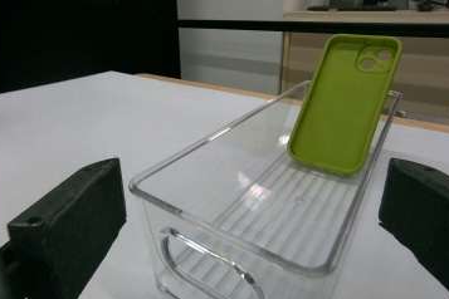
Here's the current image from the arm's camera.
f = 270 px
Not the length, the width: how wide is the lime-green phone case at column 336, row 125 (centimeters)? Digits only.
Answer: 7
Find the depth of the lime-green phone case at column 336, row 125. Answer in centimeters. Digits only.
Answer: 28
